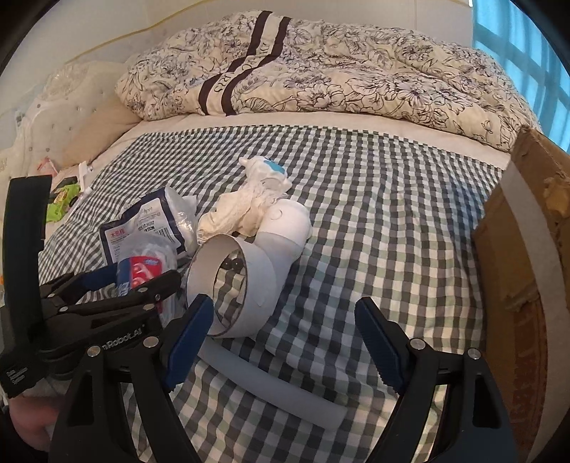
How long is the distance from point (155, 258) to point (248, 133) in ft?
1.090

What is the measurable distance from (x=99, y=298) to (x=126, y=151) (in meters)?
0.453

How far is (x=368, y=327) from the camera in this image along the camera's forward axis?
8.6 cm

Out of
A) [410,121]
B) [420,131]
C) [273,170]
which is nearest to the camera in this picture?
[273,170]

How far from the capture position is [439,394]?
110 millimetres

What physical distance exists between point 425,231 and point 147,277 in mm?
272

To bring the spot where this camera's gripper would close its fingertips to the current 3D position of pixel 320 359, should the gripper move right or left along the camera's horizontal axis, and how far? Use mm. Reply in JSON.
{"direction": "right", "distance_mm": 26}

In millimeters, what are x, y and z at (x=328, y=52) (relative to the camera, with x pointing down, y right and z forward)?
(-637, 151, 536)

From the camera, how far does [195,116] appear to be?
569mm

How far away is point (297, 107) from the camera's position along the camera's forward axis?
451 millimetres

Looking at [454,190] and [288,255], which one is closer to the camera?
[288,255]

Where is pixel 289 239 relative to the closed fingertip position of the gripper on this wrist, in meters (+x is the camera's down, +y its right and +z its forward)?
(-0.036, 0.003, 0.051)

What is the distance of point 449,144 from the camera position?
0.321 metres

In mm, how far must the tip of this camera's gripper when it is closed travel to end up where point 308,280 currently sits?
70

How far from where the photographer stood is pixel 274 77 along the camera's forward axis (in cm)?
46.8

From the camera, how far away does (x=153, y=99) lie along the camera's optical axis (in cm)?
59.8

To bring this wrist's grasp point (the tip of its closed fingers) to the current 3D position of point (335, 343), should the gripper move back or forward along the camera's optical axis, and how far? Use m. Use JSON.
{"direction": "forward", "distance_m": 0.029}

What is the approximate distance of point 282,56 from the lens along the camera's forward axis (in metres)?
0.583

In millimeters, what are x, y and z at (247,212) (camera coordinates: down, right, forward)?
(-26, -36, 207)

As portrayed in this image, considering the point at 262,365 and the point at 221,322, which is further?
the point at 221,322

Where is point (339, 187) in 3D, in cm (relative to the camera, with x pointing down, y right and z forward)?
(-6.6, 6.9, 26.8)

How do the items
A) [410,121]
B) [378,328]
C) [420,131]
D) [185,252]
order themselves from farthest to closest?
[410,121], [420,131], [185,252], [378,328]

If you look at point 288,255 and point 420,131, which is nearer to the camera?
point 288,255

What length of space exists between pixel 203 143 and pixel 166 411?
1.532 ft

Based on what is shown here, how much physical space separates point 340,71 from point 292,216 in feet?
1.584

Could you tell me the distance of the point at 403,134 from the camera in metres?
0.352

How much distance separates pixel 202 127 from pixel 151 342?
1.847 feet
